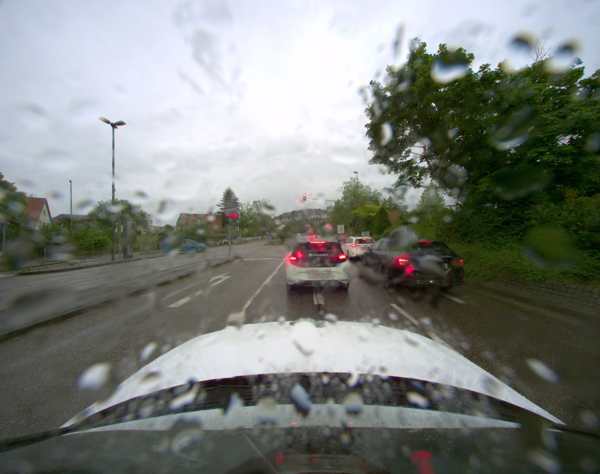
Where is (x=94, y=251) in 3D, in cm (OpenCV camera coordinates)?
(-2994, 227, 3205)

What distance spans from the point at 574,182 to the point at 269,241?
3230 cm

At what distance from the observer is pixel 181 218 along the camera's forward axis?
73.5 metres

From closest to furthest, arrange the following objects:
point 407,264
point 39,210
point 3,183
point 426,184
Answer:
point 407,264 < point 426,184 < point 3,183 < point 39,210

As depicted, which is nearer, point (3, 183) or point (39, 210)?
point (3, 183)

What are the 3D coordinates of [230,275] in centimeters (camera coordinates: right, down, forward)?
(-289, 155, 877)

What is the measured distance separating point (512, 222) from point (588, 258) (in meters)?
2.78

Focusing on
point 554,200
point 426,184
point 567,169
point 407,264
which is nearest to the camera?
point 407,264

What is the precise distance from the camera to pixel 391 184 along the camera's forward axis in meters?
15.8

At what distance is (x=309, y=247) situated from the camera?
19.5 ft

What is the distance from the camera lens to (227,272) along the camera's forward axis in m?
9.75

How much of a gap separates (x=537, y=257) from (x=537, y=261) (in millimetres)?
121

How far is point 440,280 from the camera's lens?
541 centimetres

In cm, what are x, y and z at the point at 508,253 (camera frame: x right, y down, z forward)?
(632, 55, 693)

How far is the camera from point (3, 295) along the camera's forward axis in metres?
6.55

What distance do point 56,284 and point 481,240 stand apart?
630 inches

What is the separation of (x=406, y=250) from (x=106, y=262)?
58.8 feet

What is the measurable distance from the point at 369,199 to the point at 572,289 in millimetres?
54841

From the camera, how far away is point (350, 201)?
171 feet

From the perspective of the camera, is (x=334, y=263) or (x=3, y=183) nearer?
(x=334, y=263)

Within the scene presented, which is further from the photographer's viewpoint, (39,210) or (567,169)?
(39,210)

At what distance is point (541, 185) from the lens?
793 cm

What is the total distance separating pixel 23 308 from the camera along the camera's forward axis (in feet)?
14.9
